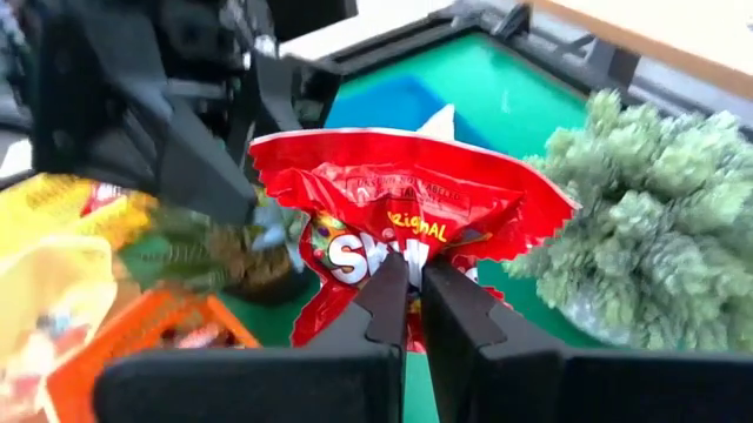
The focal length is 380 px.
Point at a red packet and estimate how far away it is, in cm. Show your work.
Pixel: (405, 223)
Edge pixels: (300, 237), (551, 184)
Size in pixels = √((551 − 300)² + (237 − 184)²) = 257 px
Actual size ≈ 6.4 cm
Distance = focal length × actual size ÷ size in pixels = 380 × 6.4 ÷ 257 = 9.5 cm
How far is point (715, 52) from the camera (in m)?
0.42
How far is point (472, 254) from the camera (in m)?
0.10
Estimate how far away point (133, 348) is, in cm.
28.2
